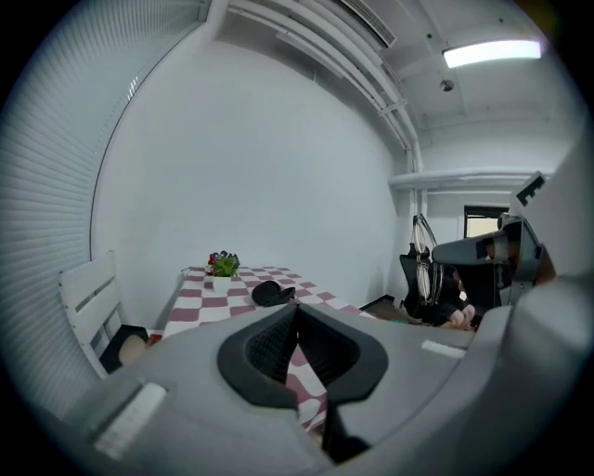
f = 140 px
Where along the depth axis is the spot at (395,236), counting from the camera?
2.23 m
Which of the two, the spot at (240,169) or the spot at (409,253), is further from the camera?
the spot at (409,253)
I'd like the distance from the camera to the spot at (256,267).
0.89 m
